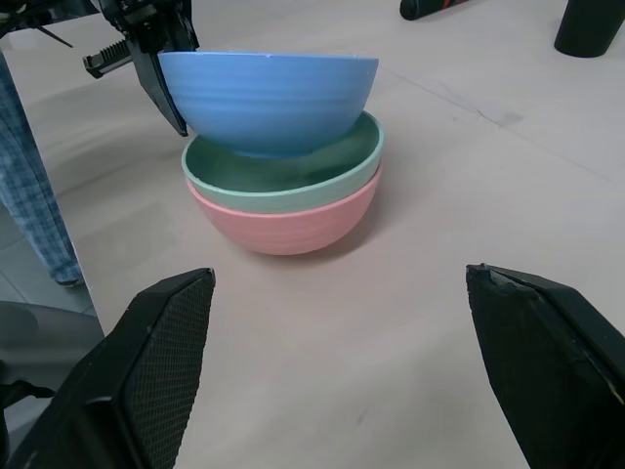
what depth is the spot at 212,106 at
About 200 mm.
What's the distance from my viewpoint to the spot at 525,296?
About 73 mm.
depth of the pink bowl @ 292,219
About 213 mm.
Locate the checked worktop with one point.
I'd need a view that shows the checked worktop, and this one doesn't.
